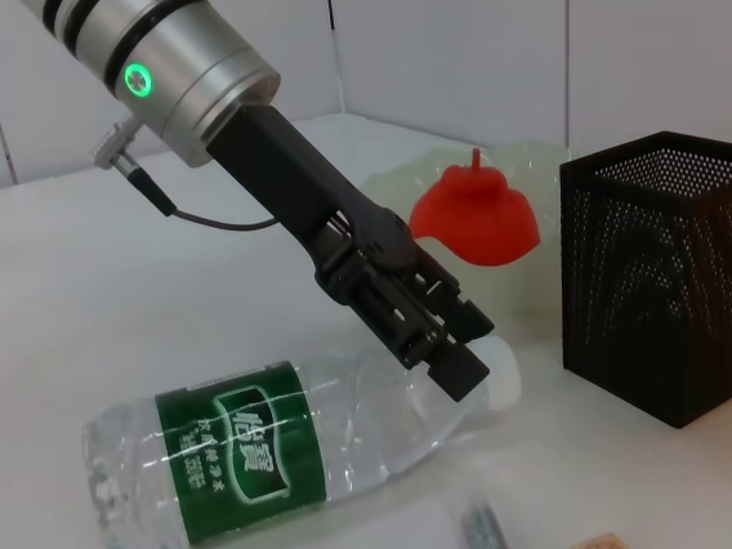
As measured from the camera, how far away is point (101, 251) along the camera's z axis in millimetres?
635

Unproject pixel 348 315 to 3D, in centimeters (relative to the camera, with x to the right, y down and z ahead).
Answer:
(-1.1, 2.5, 48.6)

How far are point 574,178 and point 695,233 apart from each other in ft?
0.206

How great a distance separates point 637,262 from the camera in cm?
33.5

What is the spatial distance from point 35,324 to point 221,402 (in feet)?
0.924

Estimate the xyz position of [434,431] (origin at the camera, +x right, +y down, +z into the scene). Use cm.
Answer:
(3.0, 6.8, 33.7)

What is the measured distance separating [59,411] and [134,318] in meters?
0.105

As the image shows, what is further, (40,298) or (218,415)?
(40,298)

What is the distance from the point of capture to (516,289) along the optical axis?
0.429m

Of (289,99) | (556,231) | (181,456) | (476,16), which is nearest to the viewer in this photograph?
(181,456)

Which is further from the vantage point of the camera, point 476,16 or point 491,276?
point 476,16

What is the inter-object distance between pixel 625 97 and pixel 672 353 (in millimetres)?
353

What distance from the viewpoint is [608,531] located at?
0.969 feet

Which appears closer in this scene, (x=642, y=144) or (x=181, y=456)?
(x=181, y=456)

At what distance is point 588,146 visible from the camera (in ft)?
2.241

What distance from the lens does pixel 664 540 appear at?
0.289m

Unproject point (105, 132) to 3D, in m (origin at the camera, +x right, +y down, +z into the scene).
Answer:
(-0.297, -0.163, 0.904)

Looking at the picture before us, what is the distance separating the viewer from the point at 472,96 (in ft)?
2.620

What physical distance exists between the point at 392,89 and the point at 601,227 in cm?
61.6

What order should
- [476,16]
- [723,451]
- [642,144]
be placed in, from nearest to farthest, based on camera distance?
[723,451] < [642,144] < [476,16]

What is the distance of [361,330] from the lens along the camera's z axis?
1.530 feet

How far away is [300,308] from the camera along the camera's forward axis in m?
0.503

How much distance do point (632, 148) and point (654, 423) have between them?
131 millimetres
